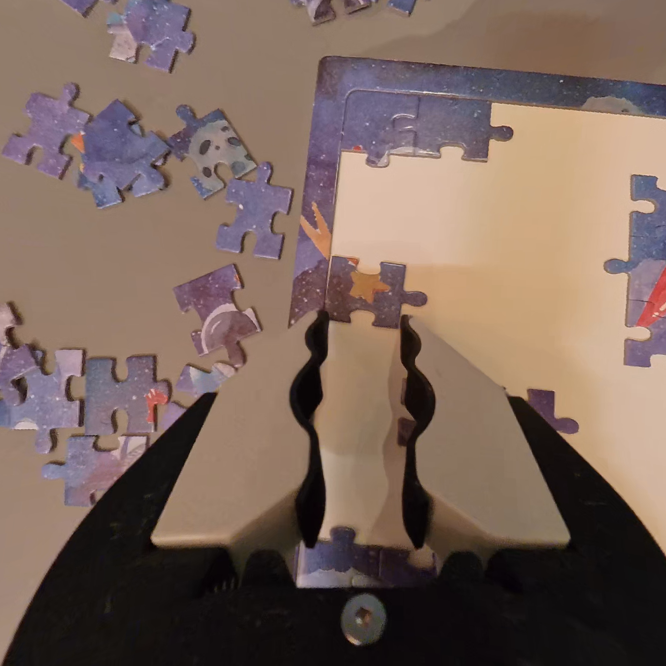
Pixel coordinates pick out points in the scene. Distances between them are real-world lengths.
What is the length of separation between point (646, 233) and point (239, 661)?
19.9 cm

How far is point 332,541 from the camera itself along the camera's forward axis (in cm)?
14.7

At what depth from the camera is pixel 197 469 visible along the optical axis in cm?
7.6

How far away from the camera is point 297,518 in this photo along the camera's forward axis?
0.222ft

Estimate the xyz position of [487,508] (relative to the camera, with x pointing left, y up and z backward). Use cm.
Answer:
(-2.8, -3.2, -6.4)

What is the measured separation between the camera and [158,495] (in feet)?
0.23

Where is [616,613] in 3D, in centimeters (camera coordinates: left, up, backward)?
(-4.0, -4.0, -4.8)

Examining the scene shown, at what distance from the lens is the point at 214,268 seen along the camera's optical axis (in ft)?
0.56

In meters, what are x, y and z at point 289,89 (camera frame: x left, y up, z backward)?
(0.017, 0.106, -0.180)

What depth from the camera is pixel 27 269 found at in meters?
0.18

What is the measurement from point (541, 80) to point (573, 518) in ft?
0.61

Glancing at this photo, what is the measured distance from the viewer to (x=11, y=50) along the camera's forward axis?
0.637 feet

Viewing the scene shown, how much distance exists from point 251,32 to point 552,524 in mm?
221

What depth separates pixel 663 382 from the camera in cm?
14.3

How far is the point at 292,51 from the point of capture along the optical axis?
0.18 m

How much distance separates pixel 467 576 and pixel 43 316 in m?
0.19
